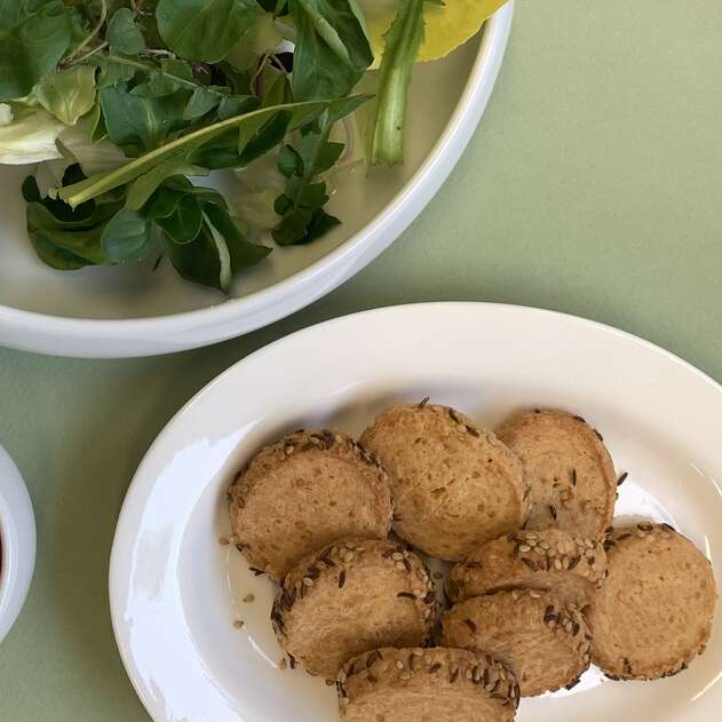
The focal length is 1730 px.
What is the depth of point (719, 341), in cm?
50.4
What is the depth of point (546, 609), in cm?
45.9
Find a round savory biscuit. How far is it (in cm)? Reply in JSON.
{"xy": [427, 698], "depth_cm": 45.8}
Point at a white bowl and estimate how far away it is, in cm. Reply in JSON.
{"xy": [12, 271], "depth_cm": 47.0}
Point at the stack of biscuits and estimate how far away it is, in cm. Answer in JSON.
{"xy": [491, 582], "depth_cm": 46.6}
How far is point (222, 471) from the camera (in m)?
0.476
